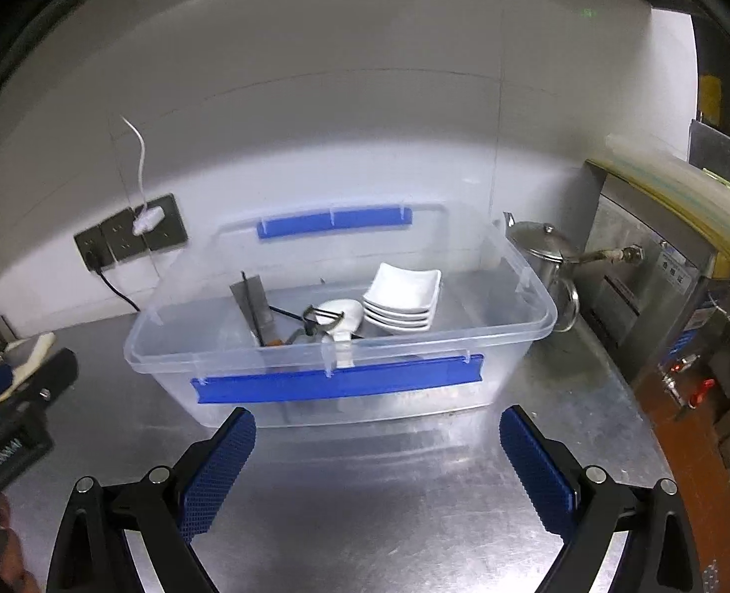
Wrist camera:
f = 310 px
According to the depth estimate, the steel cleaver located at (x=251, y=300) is 41.9 centimeters from the camera.
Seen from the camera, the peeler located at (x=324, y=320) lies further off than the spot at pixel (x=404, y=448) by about 11.2 centimeters.
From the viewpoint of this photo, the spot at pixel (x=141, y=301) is 47.8 centimeters away.
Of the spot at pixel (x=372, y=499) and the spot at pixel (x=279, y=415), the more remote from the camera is the spot at pixel (x=279, y=415).
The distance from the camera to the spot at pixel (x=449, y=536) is 20.3 centimeters.
